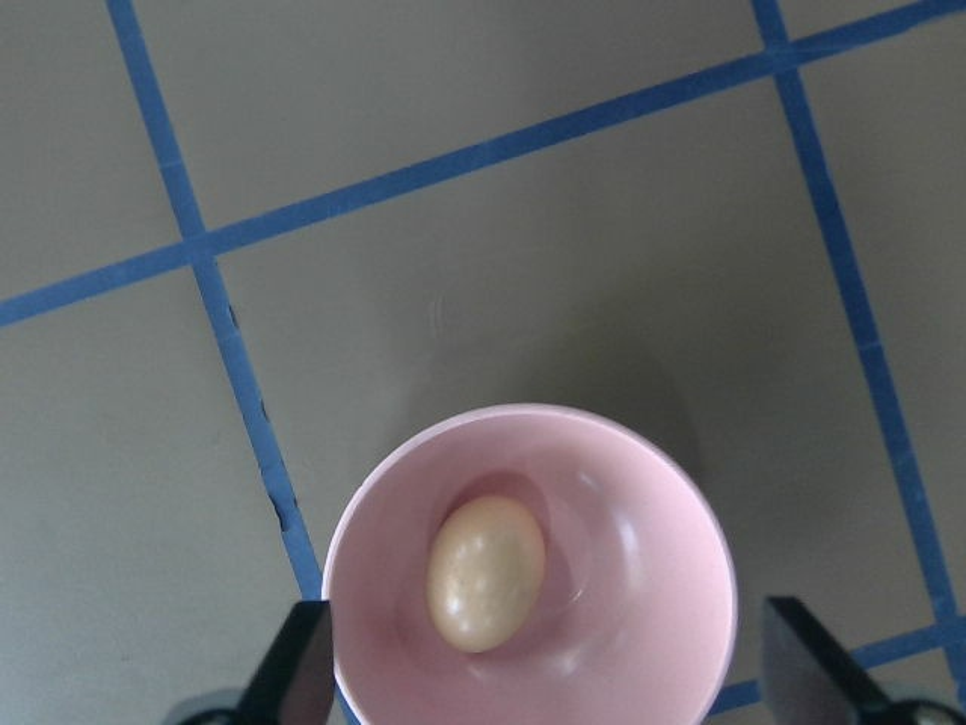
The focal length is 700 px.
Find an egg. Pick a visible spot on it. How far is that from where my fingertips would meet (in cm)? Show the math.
Where the fingertips would meet: pixel (541, 615), depth ≈ 16.0 cm
Egg: pixel (488, 552), depth ≈ 25.4 cm
Forward = object depth − fingertip depth = 25.4 − 16.0 = 9.4 cm
Right of the fingertips ≈ -1.2 cm
Down from the fingertips ≈ 1.1 cm
Total distance = √(forward² + right² + down²) = √(9.4² + (-1.2)² + 1.1²) = 9.5 cm
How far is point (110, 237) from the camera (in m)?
0.278
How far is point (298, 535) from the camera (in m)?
0.283
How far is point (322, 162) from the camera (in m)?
0.275
